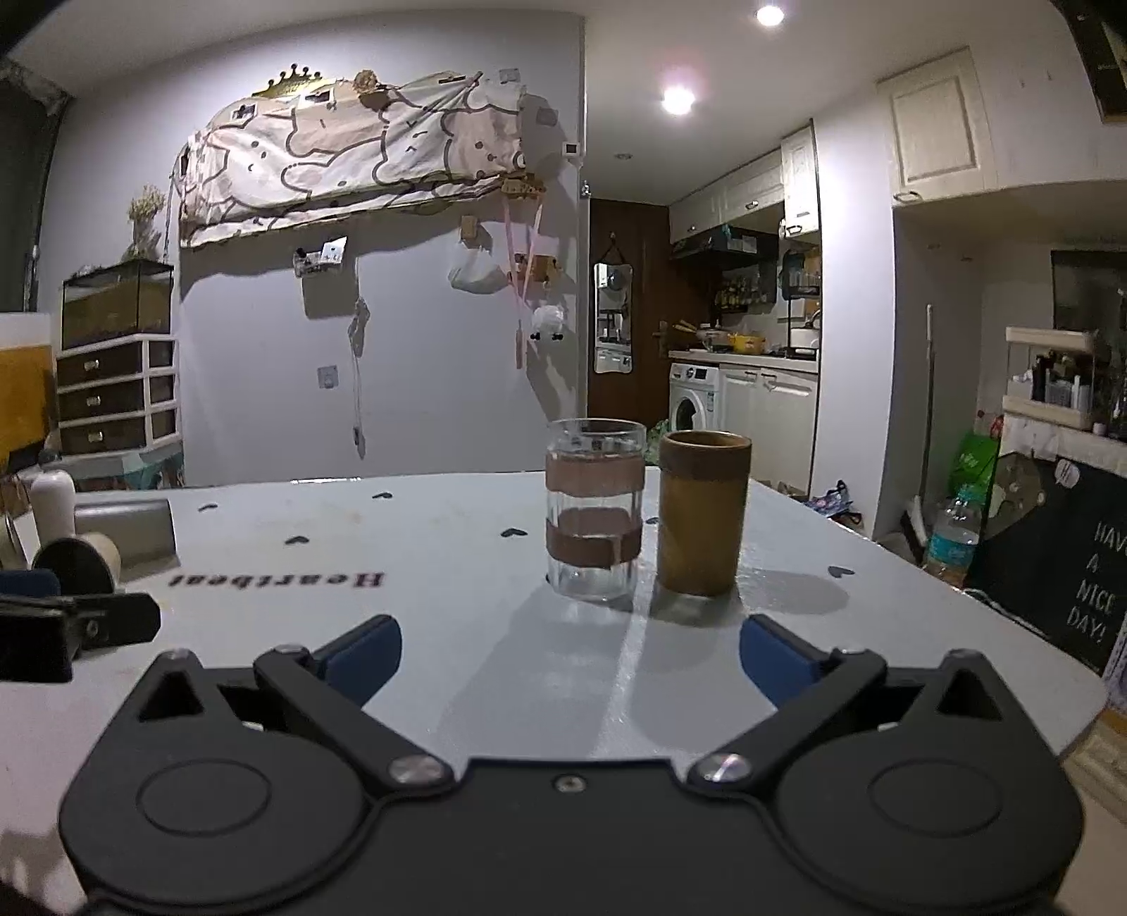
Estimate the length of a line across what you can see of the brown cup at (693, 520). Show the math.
Physical span ≈ 6.6 cm
Edge pixels: (659, 519), (743, 522)
Span in pixels = √((743 - 659)² + (522 - 519)²) = 84 px
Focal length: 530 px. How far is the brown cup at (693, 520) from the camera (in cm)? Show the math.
Depth = focal length · physical span / span in pixels = 530 · 6.6 / 84 = 41.6 cm
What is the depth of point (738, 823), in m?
0.046
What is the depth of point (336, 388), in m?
1.240
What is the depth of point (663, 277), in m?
3.424
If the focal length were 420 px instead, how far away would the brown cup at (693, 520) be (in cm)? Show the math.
Depth = focal length · physical span / span in pixels = 420 · 6.6 / 84 = 33.0 cm
